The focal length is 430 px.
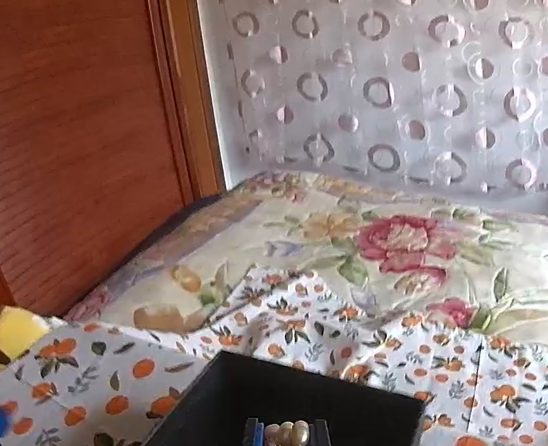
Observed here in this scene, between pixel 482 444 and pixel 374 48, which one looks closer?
pixel 482 444

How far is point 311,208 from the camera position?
123.8 centimetres

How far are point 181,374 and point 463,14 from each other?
184.8cm

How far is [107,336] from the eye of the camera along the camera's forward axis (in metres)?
0.375

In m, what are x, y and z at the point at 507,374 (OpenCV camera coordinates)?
(0.378, 0.224, 0.578)

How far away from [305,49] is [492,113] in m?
0.907

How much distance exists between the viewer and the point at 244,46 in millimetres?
2084

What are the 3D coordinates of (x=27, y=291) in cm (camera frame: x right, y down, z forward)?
(-56.5, 12.5, 85.2)

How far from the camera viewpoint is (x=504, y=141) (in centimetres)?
170.1

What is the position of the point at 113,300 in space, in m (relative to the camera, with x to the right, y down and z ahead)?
(-0.329, 0.147, 0.817)

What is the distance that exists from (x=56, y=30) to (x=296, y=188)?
854mm

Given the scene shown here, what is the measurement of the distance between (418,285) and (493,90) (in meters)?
1.251

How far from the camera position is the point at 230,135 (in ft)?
7.650

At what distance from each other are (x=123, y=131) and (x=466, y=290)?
3.096 ft

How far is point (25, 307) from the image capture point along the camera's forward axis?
84.5 centimetres

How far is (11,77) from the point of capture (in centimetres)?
78.1

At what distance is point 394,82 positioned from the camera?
1.837 meters

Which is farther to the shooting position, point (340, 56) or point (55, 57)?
point (340, 56)

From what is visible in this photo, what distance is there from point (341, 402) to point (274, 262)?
2.574 feet

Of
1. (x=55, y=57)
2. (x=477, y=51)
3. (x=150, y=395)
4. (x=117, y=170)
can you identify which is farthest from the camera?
(x=477, y=51)

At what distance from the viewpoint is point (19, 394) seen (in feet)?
1.033

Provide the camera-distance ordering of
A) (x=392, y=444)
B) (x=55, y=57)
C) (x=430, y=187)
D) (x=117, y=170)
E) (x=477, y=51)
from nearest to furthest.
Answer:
1. (x=392, y=444)
2. (x=55, y=57)
3. (x=117, y=170)
4. (x=477, y=51)
5. (x=430, y=187)

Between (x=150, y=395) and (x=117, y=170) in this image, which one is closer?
(x=150, y=395)
